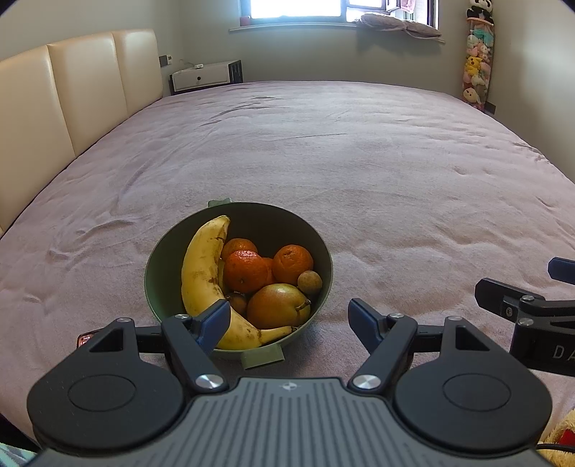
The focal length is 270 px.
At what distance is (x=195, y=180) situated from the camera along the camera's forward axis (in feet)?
1.788

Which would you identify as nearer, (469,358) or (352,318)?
(469,358)

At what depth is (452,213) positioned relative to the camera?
417mm

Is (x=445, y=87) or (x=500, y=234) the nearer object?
(x=500, y=234)

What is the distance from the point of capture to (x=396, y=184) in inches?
19.51

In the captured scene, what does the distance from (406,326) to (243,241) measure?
0.882 ft

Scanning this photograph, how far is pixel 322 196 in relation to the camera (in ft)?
1.559

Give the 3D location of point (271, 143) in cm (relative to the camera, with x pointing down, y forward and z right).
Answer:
(-25.2, 66.8, -4.6)

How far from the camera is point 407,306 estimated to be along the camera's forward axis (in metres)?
0.300

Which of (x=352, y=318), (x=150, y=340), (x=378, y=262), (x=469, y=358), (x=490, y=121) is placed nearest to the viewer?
(x=469, y=358)

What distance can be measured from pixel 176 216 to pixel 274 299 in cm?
28.6

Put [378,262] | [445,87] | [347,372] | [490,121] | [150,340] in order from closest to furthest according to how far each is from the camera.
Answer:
1. [150,340]
2. [347,372]
3. [378,262]
4. [490,121]
5. [445,87]

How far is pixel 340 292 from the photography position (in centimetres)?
32.2

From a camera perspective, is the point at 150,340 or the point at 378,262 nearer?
the point at 150,340

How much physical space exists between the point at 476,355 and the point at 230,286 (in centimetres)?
24.6

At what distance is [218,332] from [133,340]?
5.0 centimetres

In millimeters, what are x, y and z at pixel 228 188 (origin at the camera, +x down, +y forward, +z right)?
(-103, 511, -119)

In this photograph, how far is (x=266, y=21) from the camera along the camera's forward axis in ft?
5.542

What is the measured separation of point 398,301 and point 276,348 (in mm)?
188

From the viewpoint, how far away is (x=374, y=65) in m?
1.866

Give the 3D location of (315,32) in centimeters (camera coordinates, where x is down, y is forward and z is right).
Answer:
(-171.7, 172.0, 21.5)

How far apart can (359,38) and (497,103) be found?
134.9 centimetres

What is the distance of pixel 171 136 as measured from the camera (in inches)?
31.38
